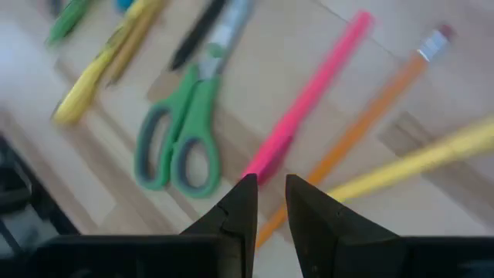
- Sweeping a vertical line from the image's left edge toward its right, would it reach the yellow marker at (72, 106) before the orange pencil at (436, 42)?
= yes
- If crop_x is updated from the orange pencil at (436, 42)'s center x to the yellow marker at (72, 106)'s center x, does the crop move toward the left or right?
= left
